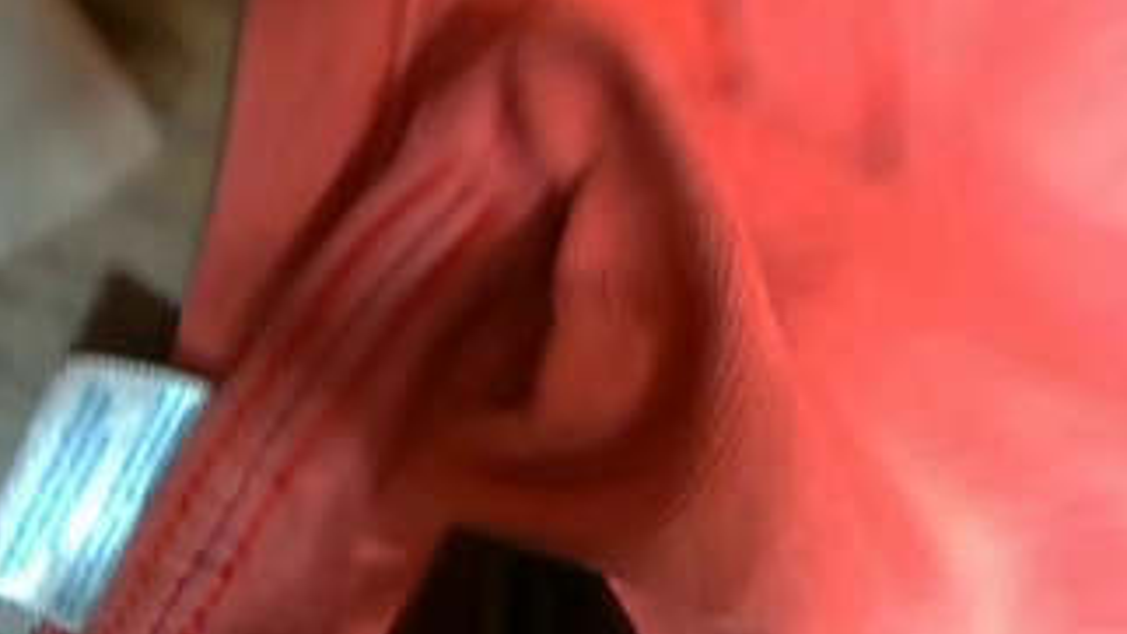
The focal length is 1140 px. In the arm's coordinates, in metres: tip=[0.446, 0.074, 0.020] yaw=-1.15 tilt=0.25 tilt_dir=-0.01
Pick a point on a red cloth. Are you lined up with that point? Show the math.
Red cloth: at (943, 19)
Spot straight below the gripper: (494, 461)
Error right in the image ≈ 0.047 m
Error up in the image ≈ 0.044 m
Image right, in the arm's axes = (cos(yaw), sin(yaw)) = (cos(-1.15), sin(-1.15)) = (0.408, -0.913)
Image up, in the arm's axes = (-sin(yaw), cos(yaw)) = (0.913, 0.408)
Move = error right × image right + error up × image up = 0.047 × (0.408, -0.913) + 0.044 × (0.913, 0.408) = (0.059, -0.025) m
Goal = tip + move = (0.446, 0.074) + (0.059, -0.025) = (0.505, 0.049) m
Length of the move = √(0.059² + (-0.025)²) = 0.064 m
Lined up (within 0.02 m)? 0.064 ≥ 0.02, so no
